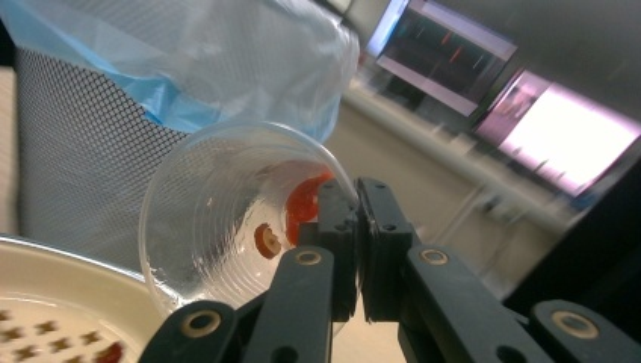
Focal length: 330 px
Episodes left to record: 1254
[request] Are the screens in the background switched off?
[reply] No, the screens in the background are lit.
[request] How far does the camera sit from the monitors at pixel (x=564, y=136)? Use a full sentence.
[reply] In this image, the depth of the monitors at pixel (x=564, y=136) is roughly 1.62 m.
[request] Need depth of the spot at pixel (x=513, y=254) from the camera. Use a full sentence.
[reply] The camera sees the spot at pixel (x=513, y=254) at a depth of 1.50 m.
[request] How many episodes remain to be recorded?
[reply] 1254 episodes
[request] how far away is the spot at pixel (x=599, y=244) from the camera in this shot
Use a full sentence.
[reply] The spot at pixel (x=599, y=244) has a depth from the camera of 1.04 m.
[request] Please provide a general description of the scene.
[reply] A black gripper holds a clear plastic cup that has reddish pieces inside it. A mesh bin with a translucent liner stands behind the cup, and part of a cream-coloured dish with small cross-shaped marks is visible at the lower left. In the blurred background, two lit screens appear at an angle.
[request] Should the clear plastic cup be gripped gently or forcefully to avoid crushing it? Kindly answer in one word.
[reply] Gently
